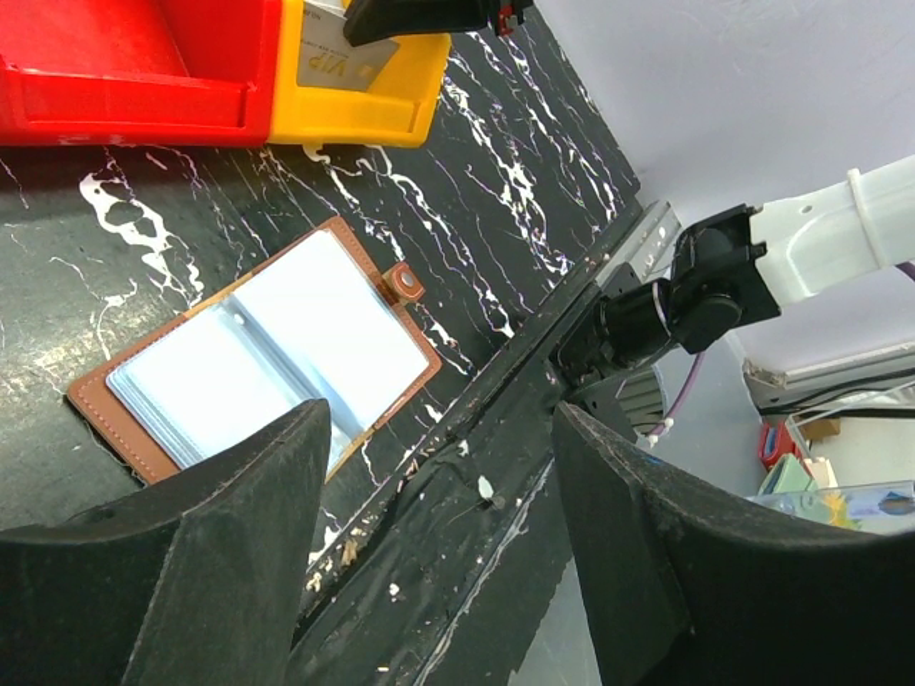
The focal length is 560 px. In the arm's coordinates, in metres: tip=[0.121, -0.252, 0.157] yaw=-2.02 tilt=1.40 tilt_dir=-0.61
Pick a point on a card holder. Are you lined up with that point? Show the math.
Card holder: pixel (293, 335)
Where the gripper would land, going straight down: (220, 496)
Gap right in the picture ≈ 0.015 m
Gap up in the picture ≈ 0.078 m
Picture right, in the arm's axes = (cos(yaw), sin(yaw)) = (cos(-2.02), sin(-2.02)) = (-0.434, -0.901)
Picture up, in the arm's axes = (-sin(yaw), cos(yaw)) = (0.901, -0.434)
Move = gap right * picture right + gap up * picture up = 0.015 * (-0.434, -0.901) + 0.078 * (0.901, -0.434) = (0.064, -0.047) m
New position = tip + move = (0.121, -0.252) + (0.064, -0.047) = (0.185, -0.299) m
Distance to move = sqrt(0.064^2 + (-0.047)^2) = 0.079 m
Lined up (within 0.02 m)? 0.079 >= 0.02, so no
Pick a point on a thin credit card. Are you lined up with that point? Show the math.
Thin credit card: pixel (338, 65)
Where the gripper would land, going straight down: (220, 496)
Gap right in the picture ≈ 0.008 m
Gap up in the picture ≈ 0.249 m
Picture right, in the arm's axes = (cos(yaw), sin(yaw)) = (cos(-2.02), sin(-2.02)) = (-0.434, -0.901)
Picture up, in the arm's axes = (-sin(yaw), cos(yaw)) = (0.901, -0.434)
Move = gap right * picture right + gap up * picture up = 0.008 * (-0.434, -0.901) + 0.249 * (0.901, -0.434) = (0.221, -0.115) m
New position = tip + move = (0.121, -0.252) + (0.221, -0.115) = (0.342, -0.367) m
Distance to move = sqrt(0.221^2 + (-0.115)^2) = 0.249 m
Lined up (within 0.02 m)? 0.249 >= 0.02, so no
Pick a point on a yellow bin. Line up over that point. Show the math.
Yellow bin: pixel (386, 115)
Where the gripper would land, going straight down: (220, 496)
Gap right in the picture ≈ 0.040 m
Gap up in the picture ≈ 0.227 m
Picture right, in the arm's axes = (cos(yaw), sin(yaw)) = (cos(-2.02), sin(-2.02)) = (-0.434, -0.901)
Picture up, in the arm's axes = (-sin(yaw), cos(yaw)) = (0.901, -0.434)
Move = gap right * picture right + gap up * picture up = 0.040 * (-0.434, -0.901) + 0.227 * (0.901, -0.434) = (0.187, -0.135) m
New position = tip + move = (0.121, -0.252) + (0.187, -0.135) = (0.308, -0.387) m
Distance to move = sqrt(0.187^2 + (-0.135)^2) = 0.231 m
Lined up already (within 0.02 m)? 0.231 >= 0.02, so no
